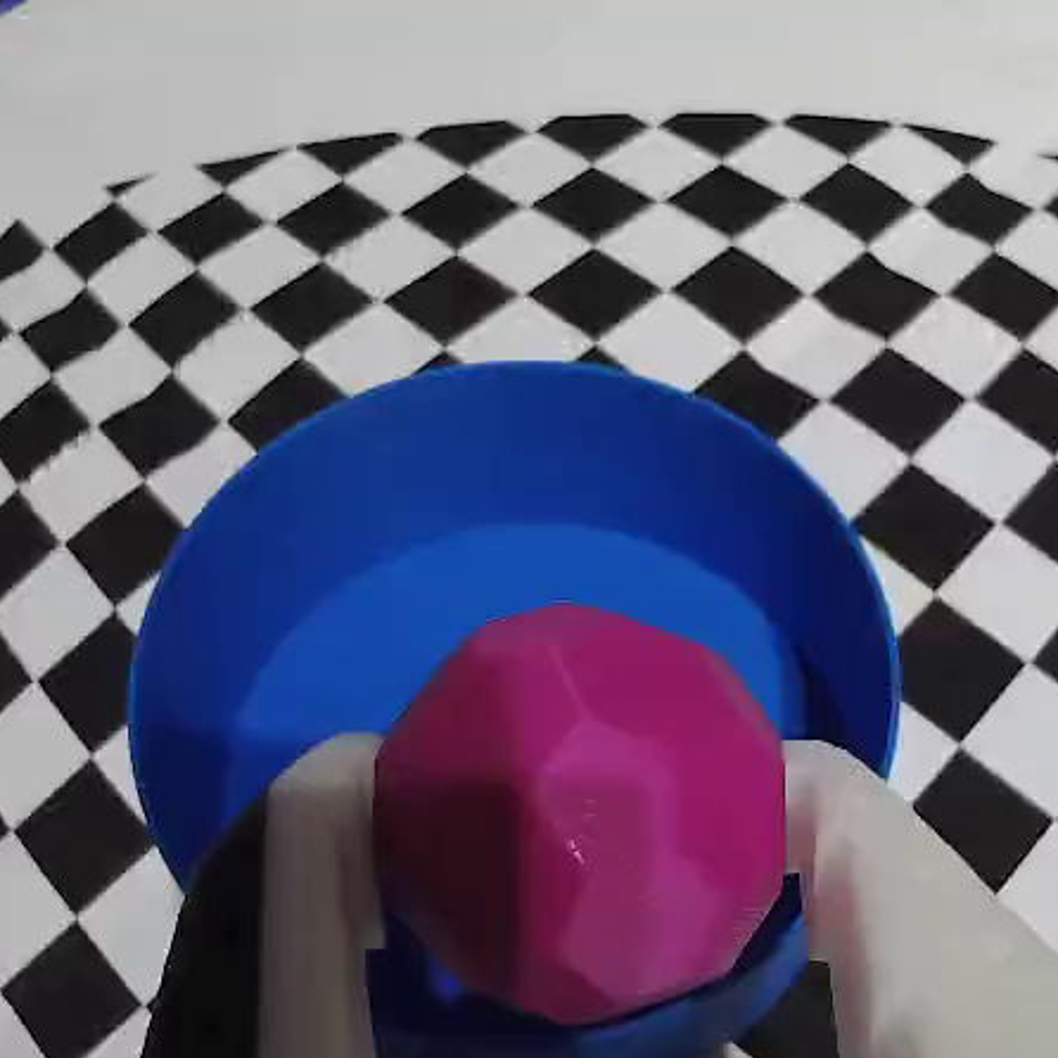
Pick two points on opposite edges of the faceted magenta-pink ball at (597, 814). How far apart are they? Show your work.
Real size ≈ 3.7 cm
Endpoints: (375, 814), (784, 814)
Apparent size = 784 − 375 = 409 px
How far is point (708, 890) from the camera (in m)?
0.11
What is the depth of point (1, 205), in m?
0.28
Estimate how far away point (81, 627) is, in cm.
21.1
